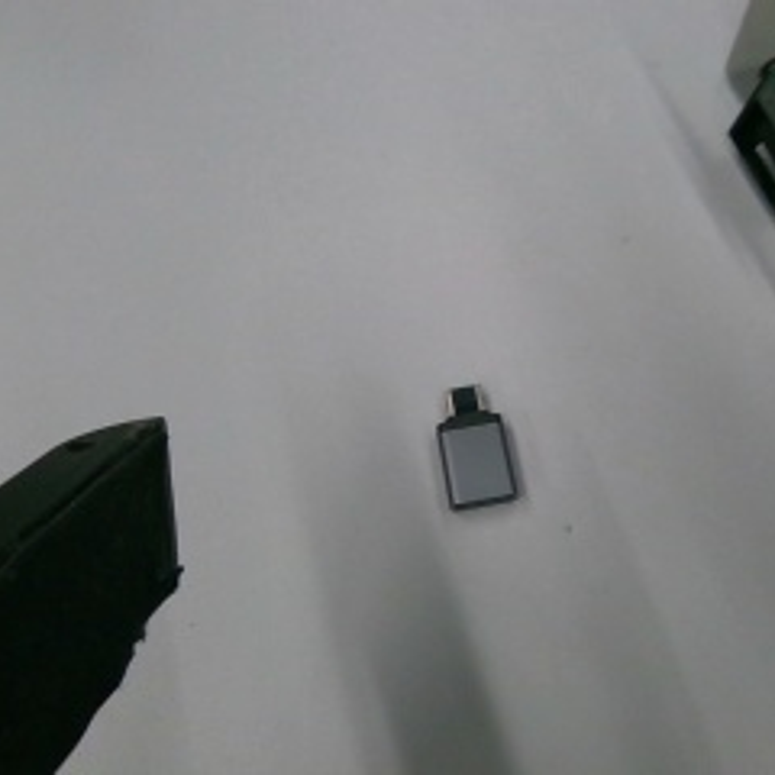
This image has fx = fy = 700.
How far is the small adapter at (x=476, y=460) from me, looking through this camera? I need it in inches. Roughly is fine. 6 in.
